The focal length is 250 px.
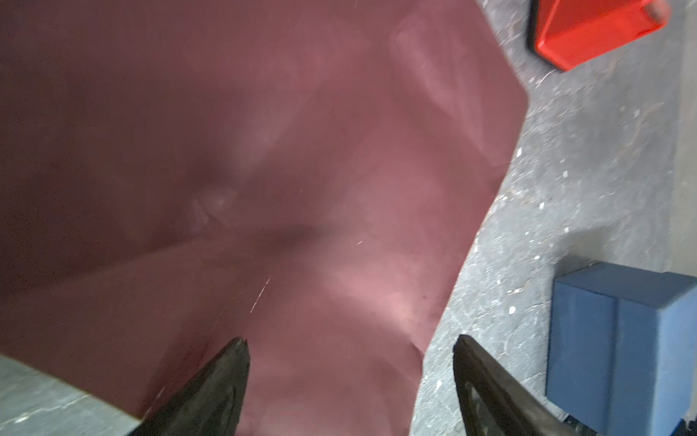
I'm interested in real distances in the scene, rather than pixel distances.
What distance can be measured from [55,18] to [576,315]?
39.7 cm

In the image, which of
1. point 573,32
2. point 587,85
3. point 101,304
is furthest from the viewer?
point 587,85

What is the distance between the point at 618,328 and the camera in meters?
0.221

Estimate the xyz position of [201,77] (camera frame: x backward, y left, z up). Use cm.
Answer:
(-11.0, 6.4, 5.8)

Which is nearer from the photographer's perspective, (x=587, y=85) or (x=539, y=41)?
(x=539, y=41)

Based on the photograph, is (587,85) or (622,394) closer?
(622,394)

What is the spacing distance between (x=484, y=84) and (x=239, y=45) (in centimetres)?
17.4

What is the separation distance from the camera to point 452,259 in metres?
0.193

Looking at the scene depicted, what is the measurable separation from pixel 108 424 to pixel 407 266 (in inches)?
6.35

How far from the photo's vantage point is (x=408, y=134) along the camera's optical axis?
0.162 m

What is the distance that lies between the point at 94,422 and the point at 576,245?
15.97 inches

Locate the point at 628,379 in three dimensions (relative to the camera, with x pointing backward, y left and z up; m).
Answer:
(-0.217, -0.240, -0.129)

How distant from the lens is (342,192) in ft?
0.477

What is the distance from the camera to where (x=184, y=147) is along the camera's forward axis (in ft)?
0.361

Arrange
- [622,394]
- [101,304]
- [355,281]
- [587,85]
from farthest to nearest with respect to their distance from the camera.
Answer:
[587,85]
[622,394]
[355,281]
[101,304]

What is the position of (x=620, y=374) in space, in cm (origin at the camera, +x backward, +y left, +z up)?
(-22.2, -23.7, -12.8)

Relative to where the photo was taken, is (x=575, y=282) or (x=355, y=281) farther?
(x=575, y=282)

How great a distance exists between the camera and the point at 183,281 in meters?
0.116

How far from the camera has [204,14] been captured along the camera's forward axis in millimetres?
108

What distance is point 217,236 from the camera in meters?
0.120

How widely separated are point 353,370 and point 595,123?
13.93 inches

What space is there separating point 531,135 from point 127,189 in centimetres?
28.8

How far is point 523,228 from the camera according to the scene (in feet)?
0.765
